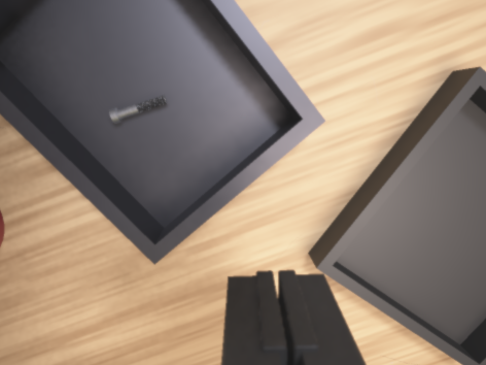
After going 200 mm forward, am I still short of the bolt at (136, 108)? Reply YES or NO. NO
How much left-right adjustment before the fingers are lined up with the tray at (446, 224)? 112 mm right or so.
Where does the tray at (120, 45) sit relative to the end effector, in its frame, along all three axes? 73 mm left, 93 mm up and 85 mm forward in the hand's frame.
